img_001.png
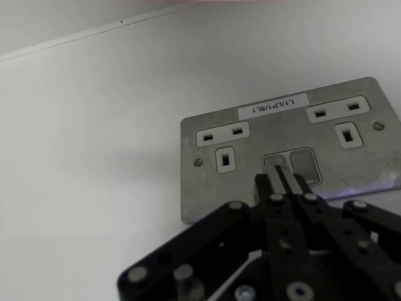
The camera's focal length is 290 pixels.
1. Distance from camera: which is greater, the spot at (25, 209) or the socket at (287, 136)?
the spot at (25, 209)
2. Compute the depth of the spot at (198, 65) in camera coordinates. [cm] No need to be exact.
26cm
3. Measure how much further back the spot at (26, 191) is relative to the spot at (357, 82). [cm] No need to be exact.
4cm
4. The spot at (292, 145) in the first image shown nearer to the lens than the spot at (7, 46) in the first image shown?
yes
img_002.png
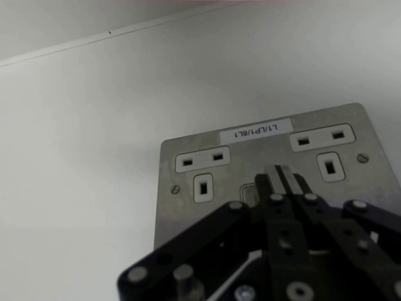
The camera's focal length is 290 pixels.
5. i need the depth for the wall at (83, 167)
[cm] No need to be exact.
23cm
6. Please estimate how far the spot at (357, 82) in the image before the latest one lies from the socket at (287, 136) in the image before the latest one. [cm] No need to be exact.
7cm
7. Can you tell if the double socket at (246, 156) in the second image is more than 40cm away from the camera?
no
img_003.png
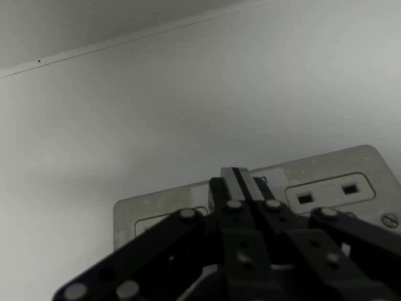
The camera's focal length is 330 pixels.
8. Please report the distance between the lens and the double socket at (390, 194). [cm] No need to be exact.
16cm
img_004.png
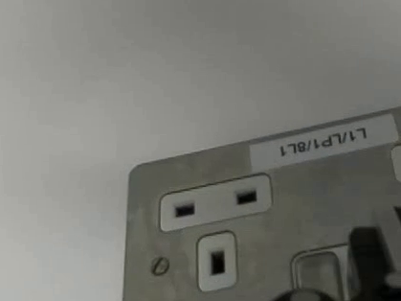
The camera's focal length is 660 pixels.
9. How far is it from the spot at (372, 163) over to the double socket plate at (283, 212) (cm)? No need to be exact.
3cm
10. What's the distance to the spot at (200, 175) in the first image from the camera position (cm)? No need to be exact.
19cm
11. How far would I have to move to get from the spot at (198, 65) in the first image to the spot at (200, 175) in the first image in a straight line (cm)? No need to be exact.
11cm
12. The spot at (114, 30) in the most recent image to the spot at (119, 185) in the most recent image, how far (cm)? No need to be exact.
8cm
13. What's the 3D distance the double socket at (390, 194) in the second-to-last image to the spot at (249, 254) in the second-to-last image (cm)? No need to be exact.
11cm
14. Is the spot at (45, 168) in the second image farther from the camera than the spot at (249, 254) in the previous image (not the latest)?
yes
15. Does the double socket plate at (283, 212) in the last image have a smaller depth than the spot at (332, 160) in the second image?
no
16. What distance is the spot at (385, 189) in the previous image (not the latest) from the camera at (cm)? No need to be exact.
17cm
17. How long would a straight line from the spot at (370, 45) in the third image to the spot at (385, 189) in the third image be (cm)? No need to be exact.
11cm
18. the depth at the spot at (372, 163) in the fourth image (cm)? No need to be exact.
21cm
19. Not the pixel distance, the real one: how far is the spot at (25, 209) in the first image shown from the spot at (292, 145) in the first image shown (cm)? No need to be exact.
20cm
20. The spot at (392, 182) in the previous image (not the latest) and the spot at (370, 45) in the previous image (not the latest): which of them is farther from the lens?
the spot at (370, 45) in the previous image (not the latest)
